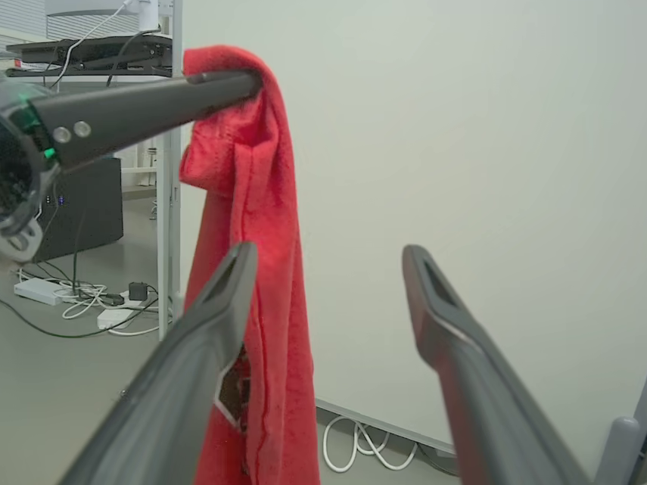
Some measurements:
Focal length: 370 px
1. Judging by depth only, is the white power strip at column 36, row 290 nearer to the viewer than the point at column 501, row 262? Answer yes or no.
no
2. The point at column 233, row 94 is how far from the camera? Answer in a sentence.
Along the camera's viewing axis, the point at column 233, row 94 is 13.8 centimeters out.
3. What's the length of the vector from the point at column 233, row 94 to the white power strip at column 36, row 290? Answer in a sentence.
Measured in 3D, the distance from the point at column 233, row 94 to the white power strip at column 36, row 290 is 161.1 centimeters.
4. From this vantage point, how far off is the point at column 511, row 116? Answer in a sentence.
From the lens, the point at column 511, row 116 is about 57.5 centimeters away.
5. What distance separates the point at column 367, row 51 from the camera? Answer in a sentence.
The point at column 367, row 51 lies at roughly 64.3 centimeters from the camera.
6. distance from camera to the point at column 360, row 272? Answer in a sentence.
From where the picture was taken, the point at column 360, row 272 is about 73.8 centimeters away.
